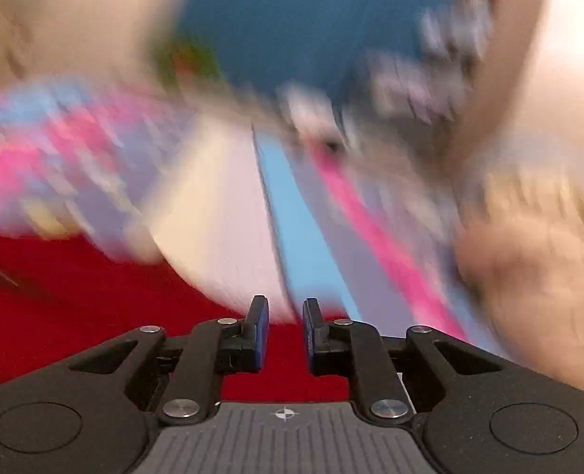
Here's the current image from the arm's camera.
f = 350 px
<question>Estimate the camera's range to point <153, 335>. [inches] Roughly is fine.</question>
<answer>about 3 inches</answer>
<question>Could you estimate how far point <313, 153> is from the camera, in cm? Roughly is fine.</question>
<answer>about 136 centimetres</answer>
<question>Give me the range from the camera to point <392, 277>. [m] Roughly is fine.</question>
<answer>about 0.58 metres</answer>
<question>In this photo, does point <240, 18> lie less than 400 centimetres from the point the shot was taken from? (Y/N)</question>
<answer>Y</answer>
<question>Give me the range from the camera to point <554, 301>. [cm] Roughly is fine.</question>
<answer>about 45 centimetres</answer>
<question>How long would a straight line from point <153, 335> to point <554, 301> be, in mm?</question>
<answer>about 596 millimetres</answer>
